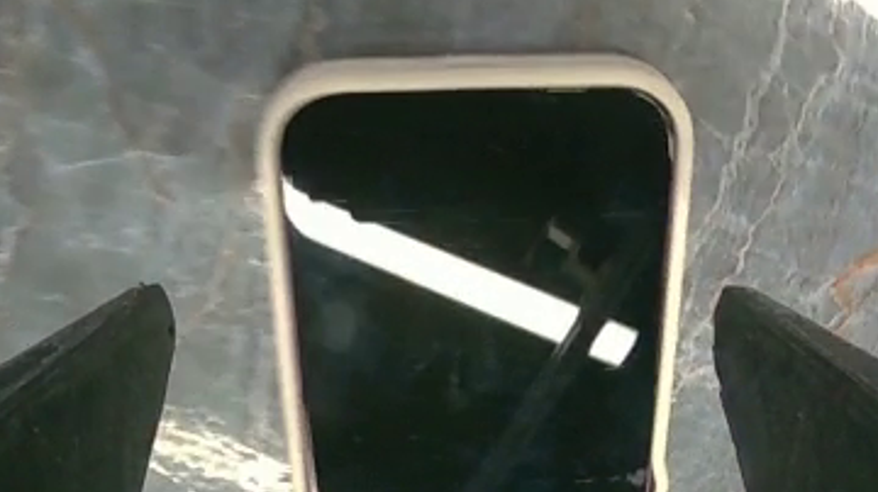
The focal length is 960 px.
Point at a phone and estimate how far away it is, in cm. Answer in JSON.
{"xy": [476, 213], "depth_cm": 17.2}
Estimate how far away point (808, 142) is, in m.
0.178
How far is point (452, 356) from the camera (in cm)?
18.4
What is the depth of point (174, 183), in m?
0.180
